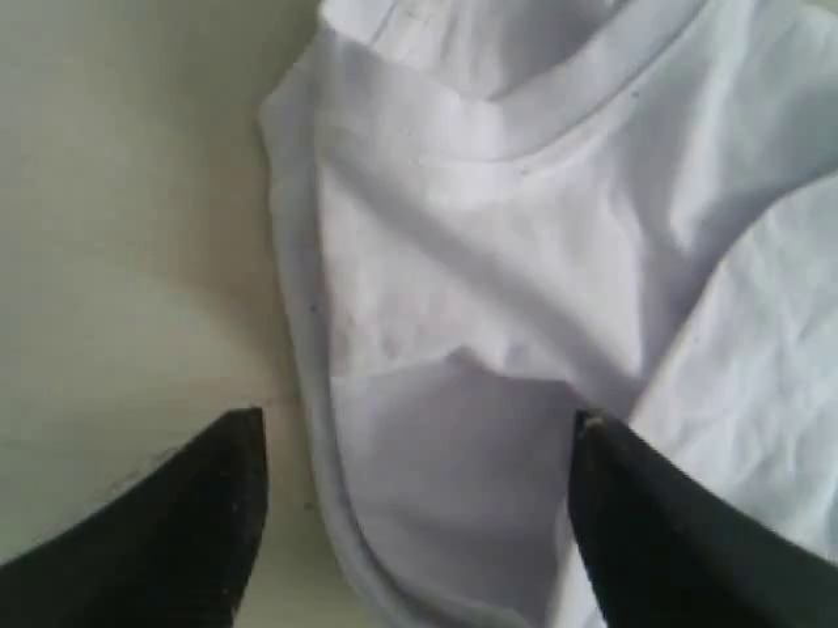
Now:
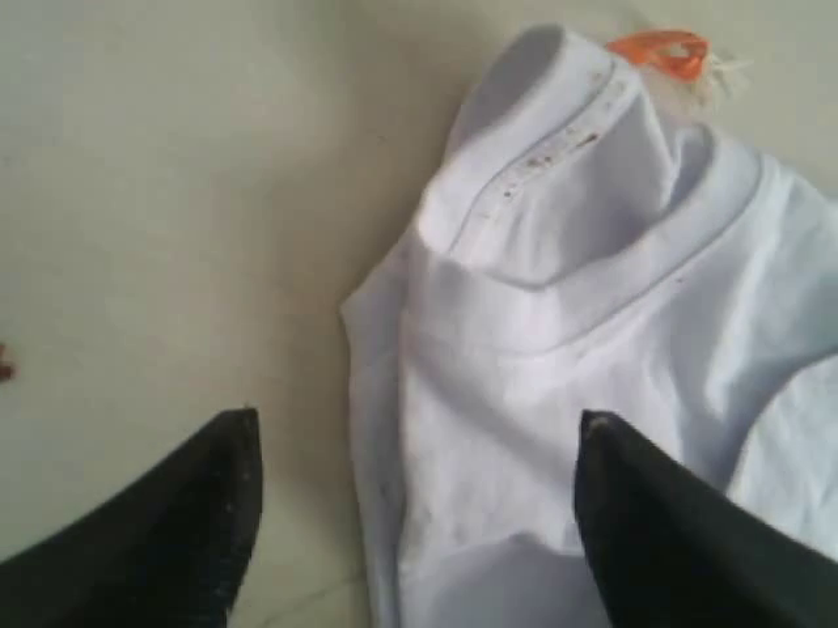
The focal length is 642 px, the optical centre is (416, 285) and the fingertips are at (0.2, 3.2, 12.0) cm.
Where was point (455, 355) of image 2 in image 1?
[370, 150]
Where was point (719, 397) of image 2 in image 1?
[685, 227]
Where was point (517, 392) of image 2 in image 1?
[444, 196]
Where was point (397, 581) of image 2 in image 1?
[330, 395]
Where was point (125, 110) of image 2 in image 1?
out of view
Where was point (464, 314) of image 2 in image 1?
[379, 105]
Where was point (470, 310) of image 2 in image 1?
[386, 100]
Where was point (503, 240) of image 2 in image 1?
[436, 47]
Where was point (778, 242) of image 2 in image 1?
[746, 49]
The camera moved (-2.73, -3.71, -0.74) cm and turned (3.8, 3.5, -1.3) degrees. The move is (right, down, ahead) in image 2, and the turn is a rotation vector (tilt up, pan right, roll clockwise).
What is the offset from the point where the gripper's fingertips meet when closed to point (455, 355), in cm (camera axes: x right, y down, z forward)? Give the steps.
Same point in image 1: (370, 150)
Lens distortion: small
With the camera's turn undone = (370, 150) rotated by (-3.8, -3.5, 1.3) degrees = (334, 192)
Parallax in y = 192 − 355 = -163 px
Pixels from centre = 192 − 285 = -93 px
Depth = (focal length × move down − pixels from centre × move ahead) ÷ parallax = (642 × (-3.71) − (-93) × (-0.74)) ÷ (-163) = (-2381.82 − 68.82) ÷ (-163) = -2450.64 ÷ (-163) = 15.0 cm
Right of the camera = (x − centre x) × depth ÷ focal length = (455 − 416) × 15.0 ÷ 642 = 0.9 cm
Down from the camera = (y − centre y) × depth ÷ focal length = (355 − 285) × 15.0 ÷ 642 = 1.6 cm
Offset = (right, down, depth) − fingertips = (0.9, 1.6, 15.0) − (0.2, 3.2, 12.0) = (0.7, -1.6, 3.0) cm
If I closed now, would that point be between the fingertips? no
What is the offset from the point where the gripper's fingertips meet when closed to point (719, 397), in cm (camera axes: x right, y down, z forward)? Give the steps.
Same point in image 1: (685, 227)
Lens distortion: small
With the camera's turn undone = (685, 227) rotated by (-3.8, -3.5, 1.3) degrees = (640, 276)
Parallax in y = 276 − 397 = -121 px
Pixels from centre = 276 − 285 = -9 px
Depth = (focal length × move down − pixels from centre × move ahead) ÷ parallax = (642 × (-3.71) − (-9) × (-0.74)) ÷ (-121) = (-2381.82 − 6.66) ÷ (-121) = -2388.48 ÷ (-121) = 19.7 cm
Right of the camera ≈ 9.2 cm
Down from the camera ≈ 3.4 cm
Offset = (right, down, depth) − fingertips = (9.2, 3.4, 19.7) − (0.2, 3.2, 12.0) = (9.0, 0.2, 7.7) cm
If I closed now, would that point be between the fingertips? no
